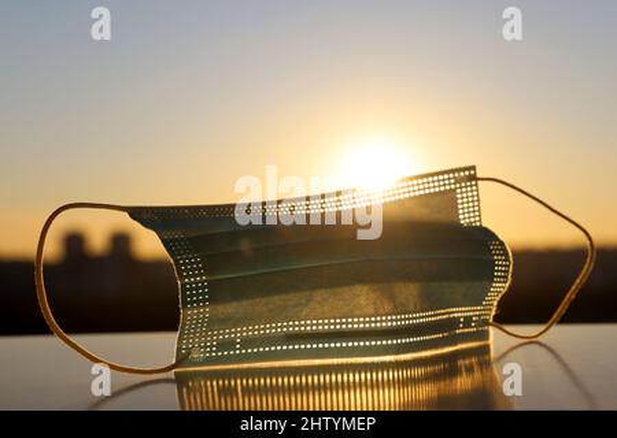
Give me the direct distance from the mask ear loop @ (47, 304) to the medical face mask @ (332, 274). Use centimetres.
14.4 centimetres.
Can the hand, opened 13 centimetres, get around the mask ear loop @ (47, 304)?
Yep.
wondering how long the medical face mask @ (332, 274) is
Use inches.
11.1 inches.
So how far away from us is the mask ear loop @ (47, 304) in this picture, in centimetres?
71.5 centimetres.
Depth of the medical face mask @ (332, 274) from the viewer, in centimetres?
72.3 centimetres.
